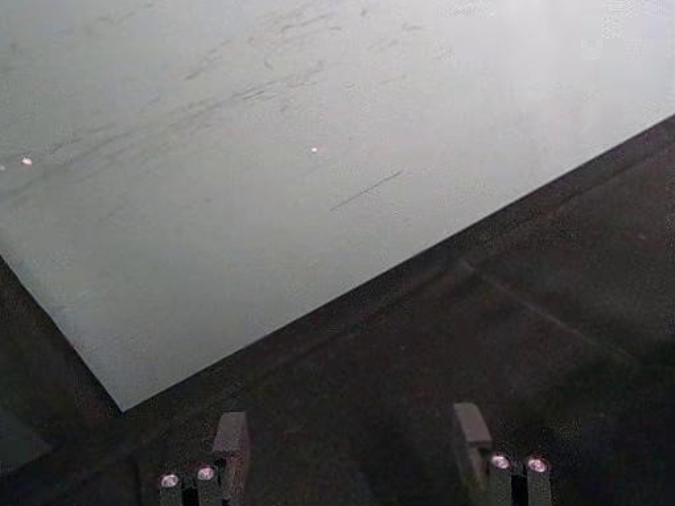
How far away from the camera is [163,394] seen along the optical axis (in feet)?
1.407

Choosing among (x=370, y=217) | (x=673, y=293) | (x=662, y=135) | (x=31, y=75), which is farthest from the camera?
(x=370, y=217)

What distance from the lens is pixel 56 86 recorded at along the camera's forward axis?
0.580 m

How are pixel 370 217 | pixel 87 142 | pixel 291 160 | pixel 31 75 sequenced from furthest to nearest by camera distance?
1. pixel 370 217
2. pixel 291 160
3. pixel 87 142
4. pixel 31 75

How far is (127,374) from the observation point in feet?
2.429

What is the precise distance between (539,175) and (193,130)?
566 millimetres

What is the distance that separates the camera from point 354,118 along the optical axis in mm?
719

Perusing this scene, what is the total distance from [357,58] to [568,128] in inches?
15.67

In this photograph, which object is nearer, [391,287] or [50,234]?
[391,287]

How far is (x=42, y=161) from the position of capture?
0.605 metres

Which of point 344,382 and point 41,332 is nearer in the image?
point 344,382

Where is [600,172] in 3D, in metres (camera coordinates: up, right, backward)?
(0.072, 0.233, -0.460)

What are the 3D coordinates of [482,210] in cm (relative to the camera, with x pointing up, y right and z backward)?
(7.0, 23.8, -85.3)

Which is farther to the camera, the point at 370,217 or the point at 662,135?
the point at 370,217

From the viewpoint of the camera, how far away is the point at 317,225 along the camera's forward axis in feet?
2.486

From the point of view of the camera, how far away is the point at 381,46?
694mm

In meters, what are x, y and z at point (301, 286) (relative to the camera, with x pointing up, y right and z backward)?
(-0.049, -0.053, -0.785)

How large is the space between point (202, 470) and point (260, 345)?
11.02 inches

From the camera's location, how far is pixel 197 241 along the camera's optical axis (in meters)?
0.705

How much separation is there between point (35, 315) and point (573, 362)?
591 mm

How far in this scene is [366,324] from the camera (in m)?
0.407

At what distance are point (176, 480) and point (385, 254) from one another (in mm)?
678

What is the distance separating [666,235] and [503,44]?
0.488m
